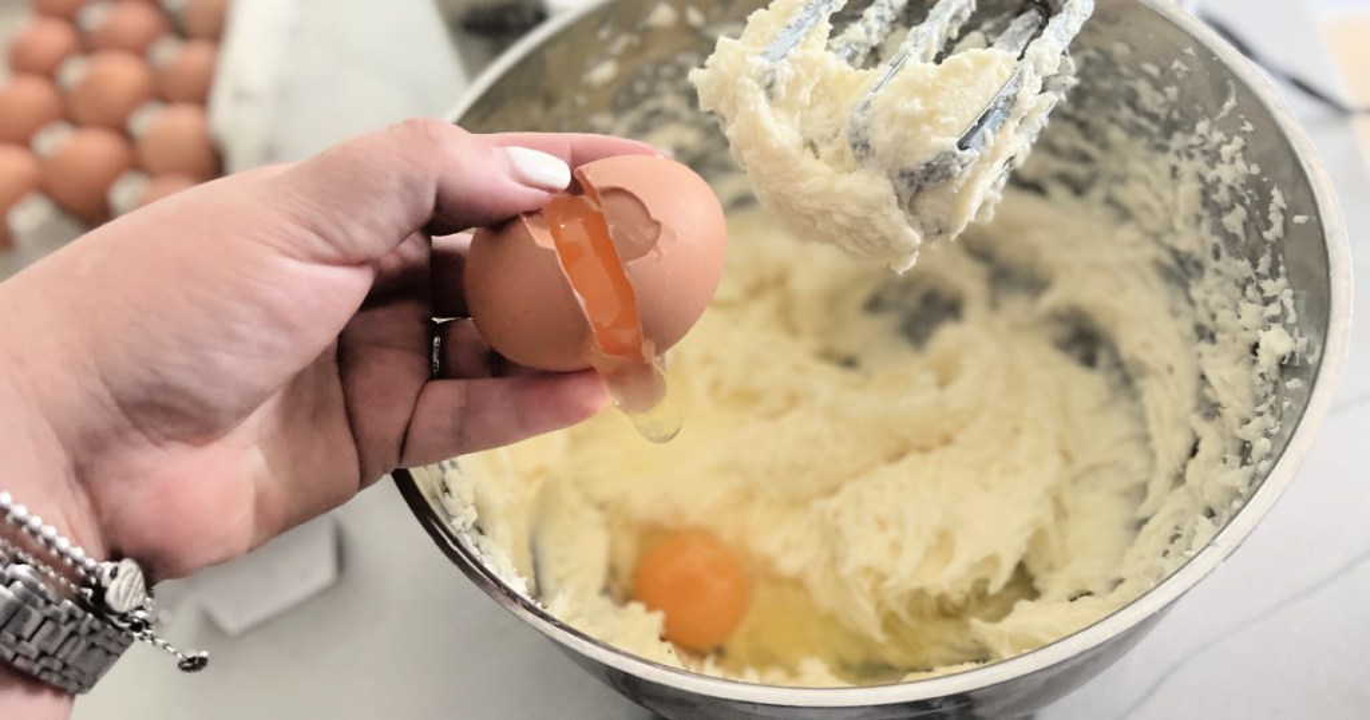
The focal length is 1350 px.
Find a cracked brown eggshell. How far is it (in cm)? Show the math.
Position in the image: (642, 240)
Edge pixels: (472, 320), (723, 210)
Span in pixels = sqrt((723 - 472)^2 + (320 - 210)^2) = 274 px
Physical span ≈ 5.6 cm
Distance from the camera = focal length * physical span / span in pixels = 1350 * 5.6 / 274 = 27.6 cm
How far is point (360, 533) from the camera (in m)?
0.369
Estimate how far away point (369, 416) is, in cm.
30.8
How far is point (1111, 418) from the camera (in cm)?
37.2
